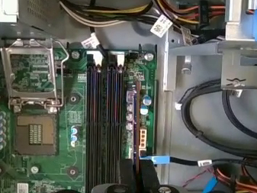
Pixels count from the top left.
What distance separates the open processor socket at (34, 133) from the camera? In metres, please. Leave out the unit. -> 0.297
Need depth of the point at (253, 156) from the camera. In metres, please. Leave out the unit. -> 0.308
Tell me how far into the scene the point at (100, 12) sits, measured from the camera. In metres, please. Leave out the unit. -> 0.286
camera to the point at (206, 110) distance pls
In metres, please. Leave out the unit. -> 0.323
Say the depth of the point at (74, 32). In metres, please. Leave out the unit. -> 0.296
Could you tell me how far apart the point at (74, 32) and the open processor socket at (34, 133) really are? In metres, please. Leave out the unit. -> 0.108
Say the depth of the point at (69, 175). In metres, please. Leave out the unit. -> 0.306
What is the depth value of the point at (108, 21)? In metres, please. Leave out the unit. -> 0.291
